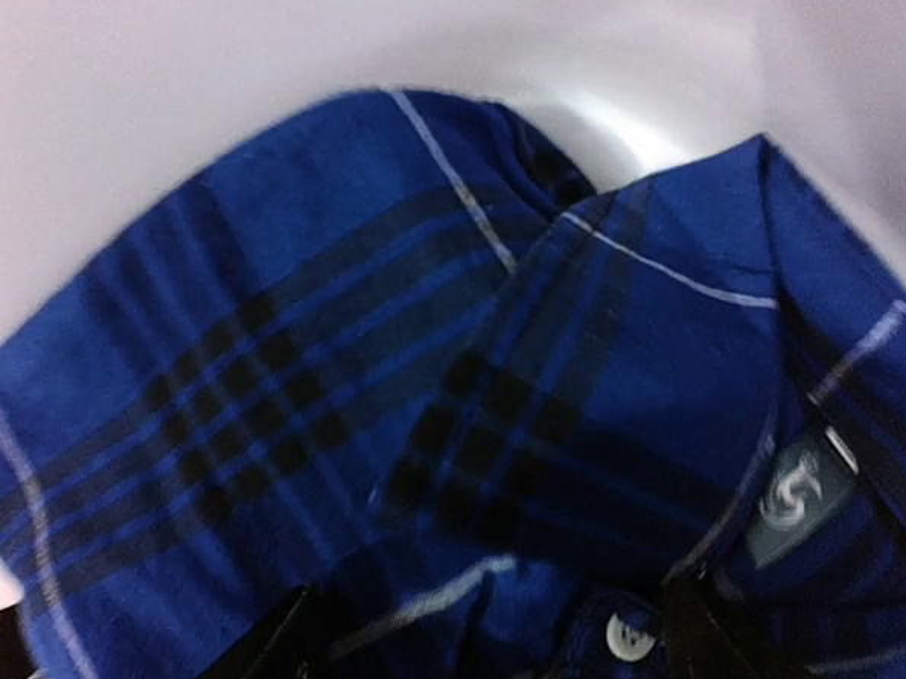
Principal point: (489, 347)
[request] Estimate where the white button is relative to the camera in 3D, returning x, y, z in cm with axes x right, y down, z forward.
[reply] (2.5, 5.3, 8.0)
